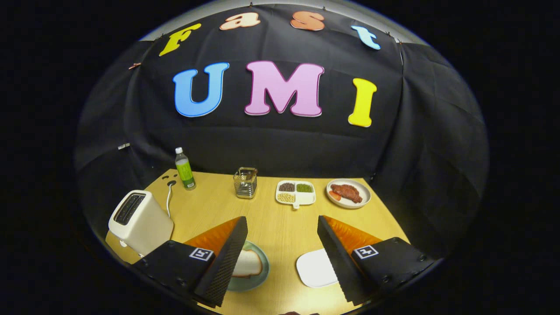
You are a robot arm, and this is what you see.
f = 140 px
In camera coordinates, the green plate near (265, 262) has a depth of 25.7 centimeters.
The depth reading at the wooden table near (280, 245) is 32.9 centimeters.
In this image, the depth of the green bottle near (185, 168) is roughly 49.4 centimeters.
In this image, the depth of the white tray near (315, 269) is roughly 24.4 centimeters.
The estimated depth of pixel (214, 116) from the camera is 59.8 centimeters.
